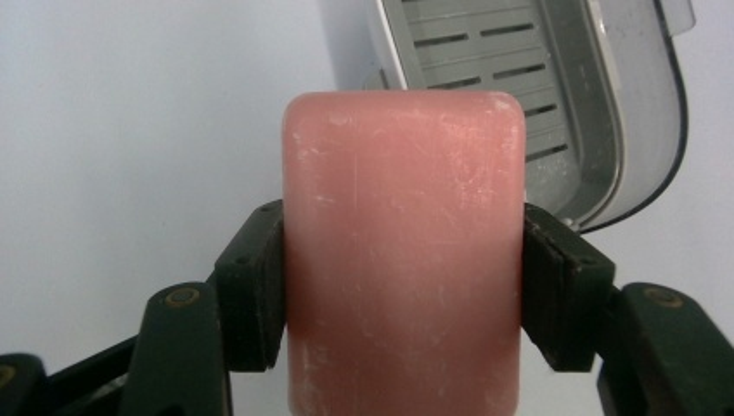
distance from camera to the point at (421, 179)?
7.6 centimeters
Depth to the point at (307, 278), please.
8.0 centimeters
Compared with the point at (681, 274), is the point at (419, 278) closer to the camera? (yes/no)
yes
